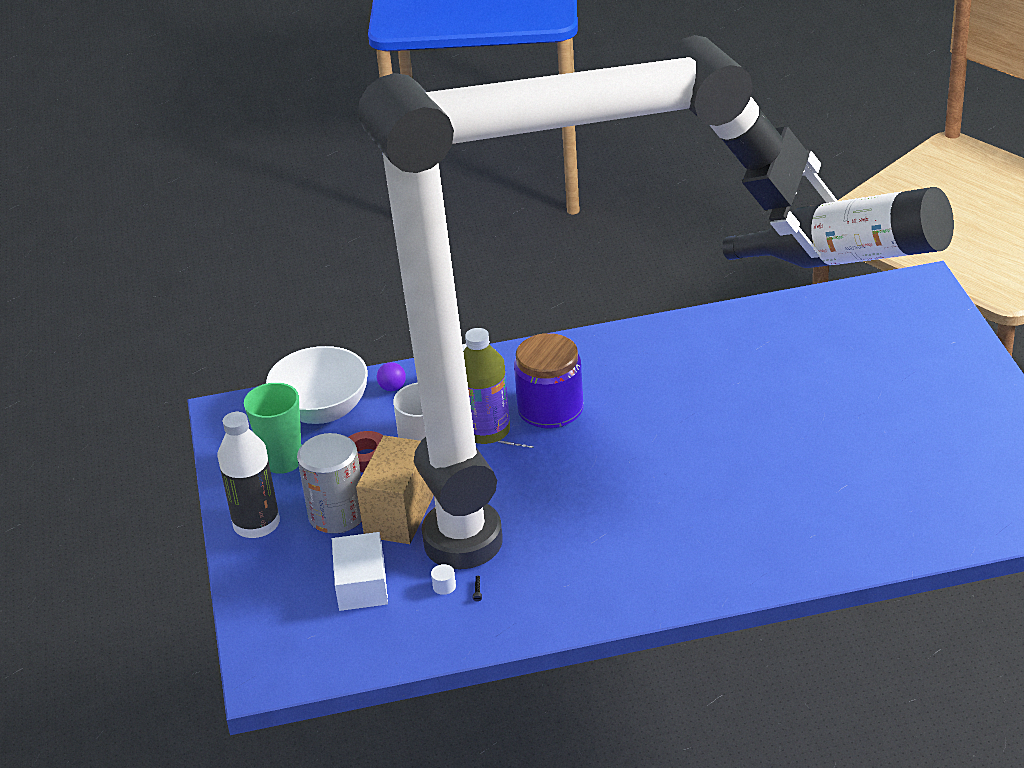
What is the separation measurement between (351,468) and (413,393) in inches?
7.20

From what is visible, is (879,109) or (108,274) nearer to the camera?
(108,274)

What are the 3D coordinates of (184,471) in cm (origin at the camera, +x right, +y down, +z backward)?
(-62.4, 16.7, -355.0)

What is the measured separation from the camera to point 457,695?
3.062 metres

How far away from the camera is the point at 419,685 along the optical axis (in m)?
2.149

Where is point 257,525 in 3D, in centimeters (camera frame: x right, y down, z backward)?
(-31.9, 17.7, -233.5)

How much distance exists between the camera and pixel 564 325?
382.9cm

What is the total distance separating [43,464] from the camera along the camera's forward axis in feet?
11.793

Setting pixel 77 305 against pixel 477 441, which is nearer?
pixel 477 441

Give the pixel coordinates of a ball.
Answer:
(391,376)

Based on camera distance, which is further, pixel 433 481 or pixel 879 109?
pixel 879 109

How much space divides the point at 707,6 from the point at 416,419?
276.5 cm

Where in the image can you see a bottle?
[486,388]

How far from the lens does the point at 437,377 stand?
211.0cm

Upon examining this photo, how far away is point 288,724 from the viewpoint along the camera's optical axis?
303.8cm

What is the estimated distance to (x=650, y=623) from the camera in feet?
7.173

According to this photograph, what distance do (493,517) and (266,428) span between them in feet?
1.057

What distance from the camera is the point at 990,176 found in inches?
130.85

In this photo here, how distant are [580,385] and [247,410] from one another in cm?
43.7
